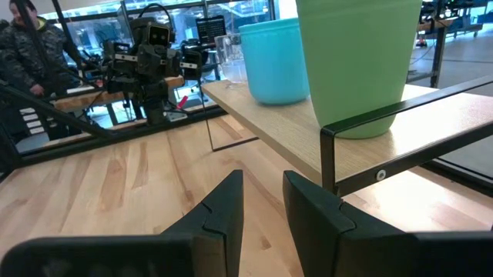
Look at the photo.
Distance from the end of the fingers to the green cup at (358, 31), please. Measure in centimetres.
The distance from the fingertips to the green cup at (358, 31) is 11.0 cm.
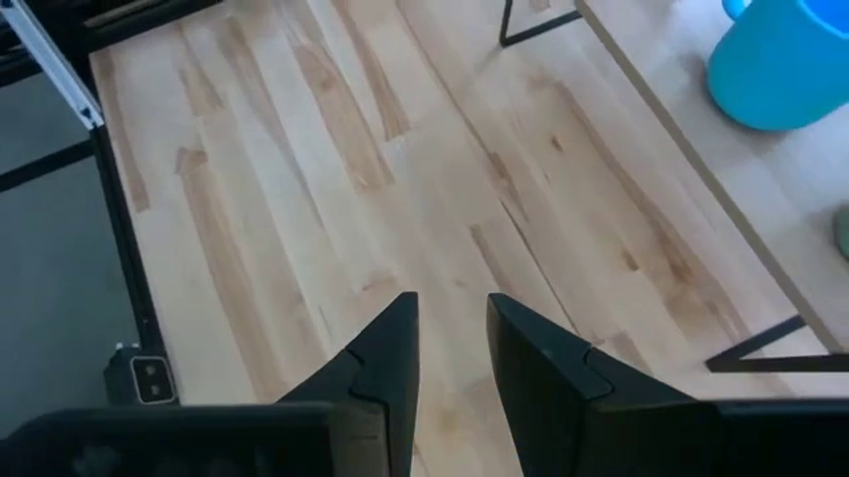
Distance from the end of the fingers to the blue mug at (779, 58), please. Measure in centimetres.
The distance from the fingertips to the blue mug at (779, 58) is 26.3 cm.
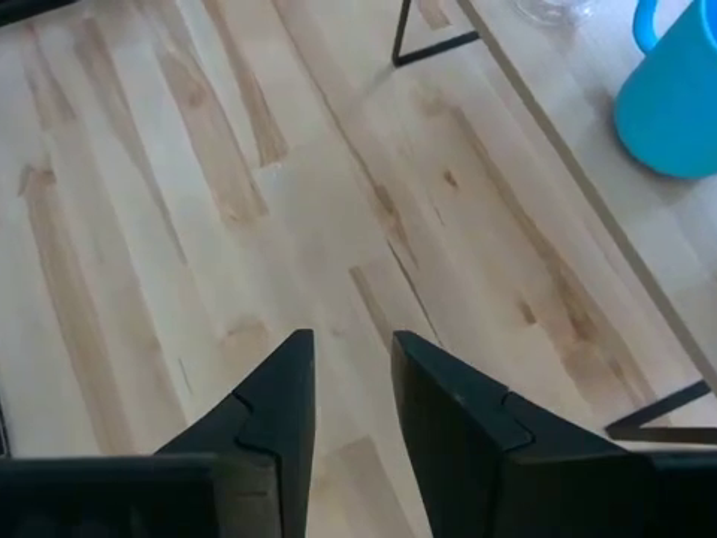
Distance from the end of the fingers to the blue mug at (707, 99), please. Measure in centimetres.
The distance from the fingertips to the blue mug at (707, 99) is 24.8 cm.
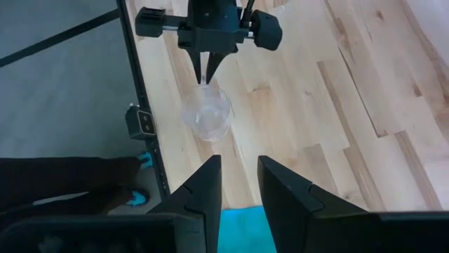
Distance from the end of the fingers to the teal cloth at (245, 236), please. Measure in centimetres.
The distance from the fingertips to the teal cloth at (245, 236) is 31.3 cm.
